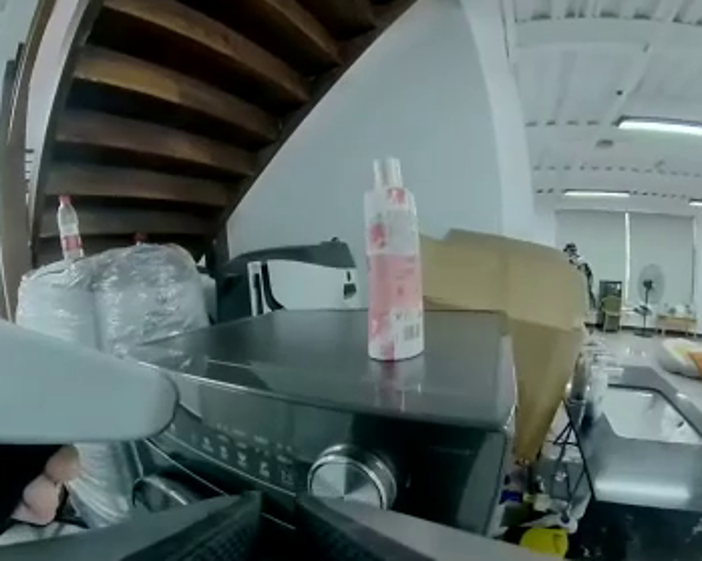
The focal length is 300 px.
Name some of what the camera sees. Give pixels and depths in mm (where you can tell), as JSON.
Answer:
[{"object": "narrow gap shows", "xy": [272, 523]}, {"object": "knob", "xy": [353, 479], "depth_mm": 185}]

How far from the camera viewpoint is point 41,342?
0.053m

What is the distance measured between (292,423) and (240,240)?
6.571 feet

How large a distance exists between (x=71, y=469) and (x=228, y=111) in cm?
172.7

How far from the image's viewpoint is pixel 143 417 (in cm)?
7.7

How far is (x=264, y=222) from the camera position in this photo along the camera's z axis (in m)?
1.960

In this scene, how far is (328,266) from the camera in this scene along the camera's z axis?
1.352 metres

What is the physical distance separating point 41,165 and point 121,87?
463 mm

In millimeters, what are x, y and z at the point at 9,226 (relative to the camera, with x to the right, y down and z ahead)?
(-1602, -380, 930)

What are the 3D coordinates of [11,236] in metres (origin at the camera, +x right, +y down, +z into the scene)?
(-1.597, -0.327, 0.937)

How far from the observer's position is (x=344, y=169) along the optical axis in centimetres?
173.4

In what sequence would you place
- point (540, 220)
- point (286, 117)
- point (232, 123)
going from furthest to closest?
point (540, 220) → point (286, 117) → point (232, 123)

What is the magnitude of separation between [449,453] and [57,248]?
6.478ft

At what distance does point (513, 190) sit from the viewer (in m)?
1.634

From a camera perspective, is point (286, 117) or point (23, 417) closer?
point (23, 417)

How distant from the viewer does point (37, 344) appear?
5.2 cm

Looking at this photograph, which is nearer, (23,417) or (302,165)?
(23,417)

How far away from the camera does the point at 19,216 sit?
0.977 m
